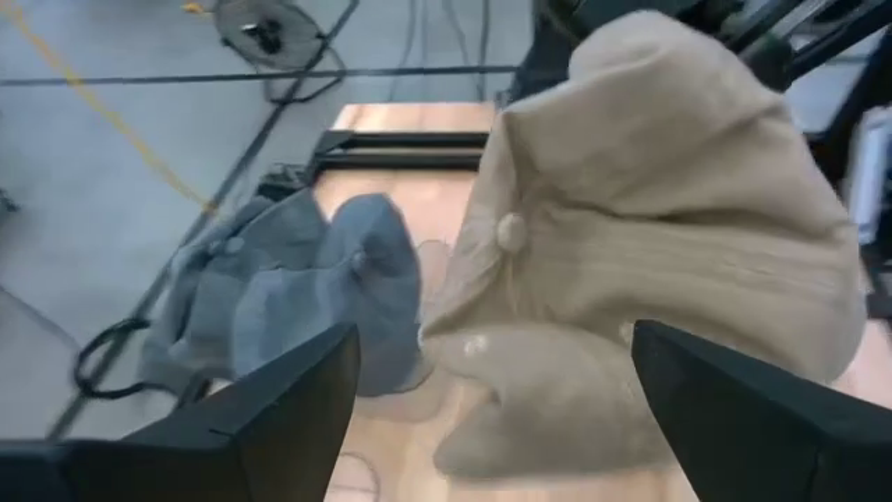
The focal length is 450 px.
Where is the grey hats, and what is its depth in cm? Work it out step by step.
Location: (301, 285)
Edge pixels: (169, 287), (419, 293)
Size in the image = √((419 − 169)² + (293 − 287)²) = 250 px
Actual size ≈ 20.8 cm
Distance from the camera = focal length × actual size ÷ size in the image = 450 × 20.8 ÷ 250 = 37.4 cm
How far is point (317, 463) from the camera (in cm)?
8.2
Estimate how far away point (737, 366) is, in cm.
7.7
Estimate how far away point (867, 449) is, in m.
0.052
